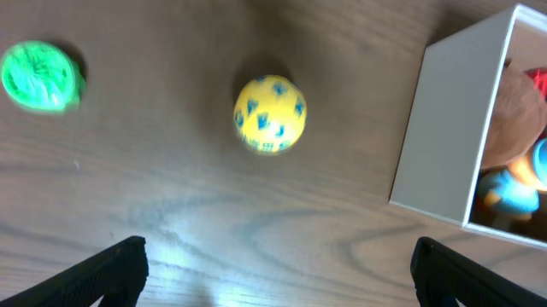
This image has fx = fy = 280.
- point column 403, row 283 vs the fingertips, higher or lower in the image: lower
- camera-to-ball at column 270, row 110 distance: 222 mm
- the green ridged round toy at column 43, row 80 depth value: 223 mm
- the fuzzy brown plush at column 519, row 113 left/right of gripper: right
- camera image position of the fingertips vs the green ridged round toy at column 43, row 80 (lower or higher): lower
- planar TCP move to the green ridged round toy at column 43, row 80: left 188 mm and up 28 mm
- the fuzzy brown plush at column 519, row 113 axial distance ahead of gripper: 171 mm
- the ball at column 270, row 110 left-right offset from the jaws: left 3 mm
